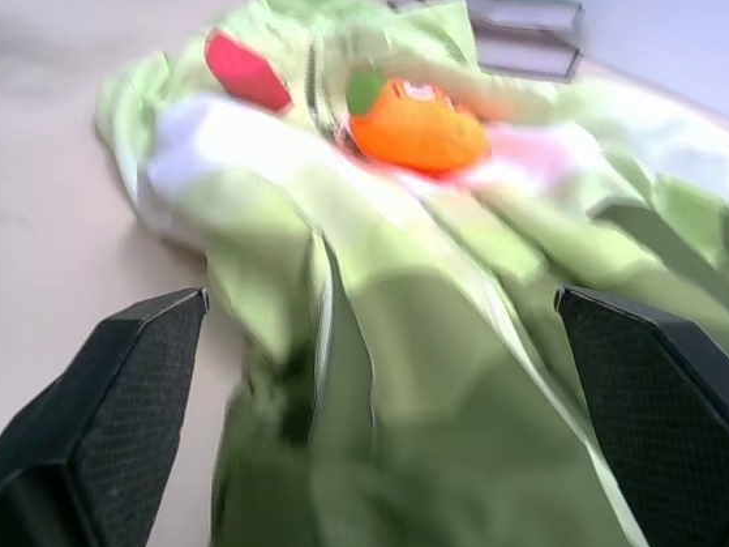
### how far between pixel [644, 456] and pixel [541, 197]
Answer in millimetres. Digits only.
219

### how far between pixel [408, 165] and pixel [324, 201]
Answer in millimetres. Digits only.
104

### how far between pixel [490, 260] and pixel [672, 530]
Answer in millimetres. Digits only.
179

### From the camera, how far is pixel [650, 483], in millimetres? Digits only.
76

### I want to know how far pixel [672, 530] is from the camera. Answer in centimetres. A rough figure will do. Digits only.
7

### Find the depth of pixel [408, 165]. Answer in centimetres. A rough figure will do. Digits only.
30

